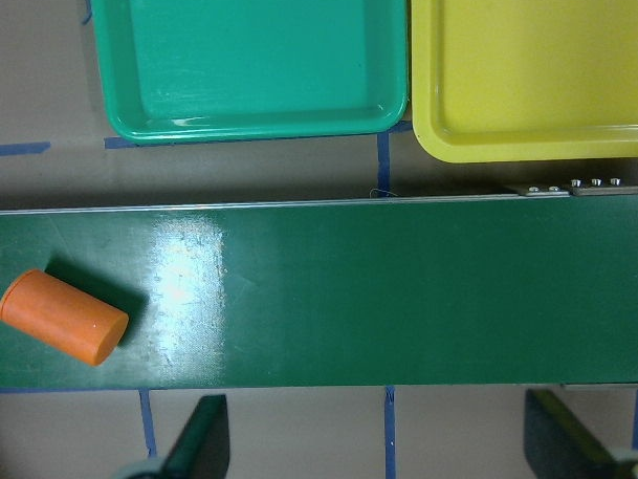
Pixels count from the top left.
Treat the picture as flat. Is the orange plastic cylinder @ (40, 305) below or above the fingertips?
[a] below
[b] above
[b]
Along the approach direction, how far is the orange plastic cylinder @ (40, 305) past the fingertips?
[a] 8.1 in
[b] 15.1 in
[a]
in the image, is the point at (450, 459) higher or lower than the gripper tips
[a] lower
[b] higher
[a]
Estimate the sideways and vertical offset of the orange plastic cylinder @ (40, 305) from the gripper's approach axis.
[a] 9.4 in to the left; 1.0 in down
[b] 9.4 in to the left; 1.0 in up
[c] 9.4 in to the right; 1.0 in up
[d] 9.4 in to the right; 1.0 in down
[a]
